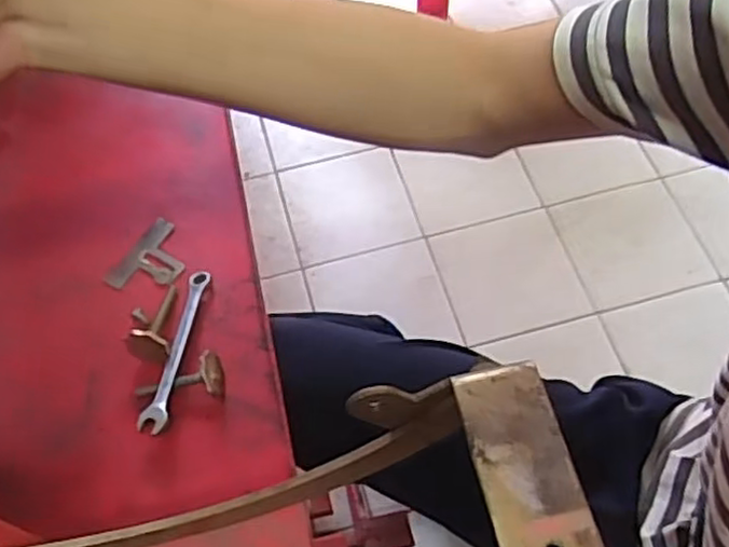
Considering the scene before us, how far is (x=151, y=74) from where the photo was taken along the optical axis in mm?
325

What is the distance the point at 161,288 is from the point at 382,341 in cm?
18.2

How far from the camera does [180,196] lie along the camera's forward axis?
2.036 ft

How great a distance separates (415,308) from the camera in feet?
3.783

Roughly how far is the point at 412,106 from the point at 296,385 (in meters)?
0.271

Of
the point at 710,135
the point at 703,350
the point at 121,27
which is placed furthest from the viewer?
the point at 703,350

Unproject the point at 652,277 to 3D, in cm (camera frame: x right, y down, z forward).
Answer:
(45.0, 0.7, 115.4)

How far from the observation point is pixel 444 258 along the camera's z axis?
3.867ft

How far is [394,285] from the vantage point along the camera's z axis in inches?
45.83

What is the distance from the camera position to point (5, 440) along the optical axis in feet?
1.721

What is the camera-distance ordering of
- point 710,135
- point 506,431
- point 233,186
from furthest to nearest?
point 233,186 → point 710,135 → point 506,431

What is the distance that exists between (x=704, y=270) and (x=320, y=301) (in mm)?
596

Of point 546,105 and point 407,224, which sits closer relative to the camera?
point 546,105

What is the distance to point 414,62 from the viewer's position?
14.79 inches

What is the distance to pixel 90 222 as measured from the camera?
63.5 centimetres

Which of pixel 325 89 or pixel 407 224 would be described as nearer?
pixel 325 89

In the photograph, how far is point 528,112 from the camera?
1.279ft

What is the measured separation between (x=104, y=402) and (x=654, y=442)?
42.4 cm

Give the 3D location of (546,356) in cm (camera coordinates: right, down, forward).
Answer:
(26.4, 12.1, 106.8)

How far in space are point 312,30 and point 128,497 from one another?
327 millimetres

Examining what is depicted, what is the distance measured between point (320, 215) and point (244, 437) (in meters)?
0.716

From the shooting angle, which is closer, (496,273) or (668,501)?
(668,501)

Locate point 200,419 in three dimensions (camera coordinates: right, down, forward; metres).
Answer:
(-0.118, 0.105, 0.524)
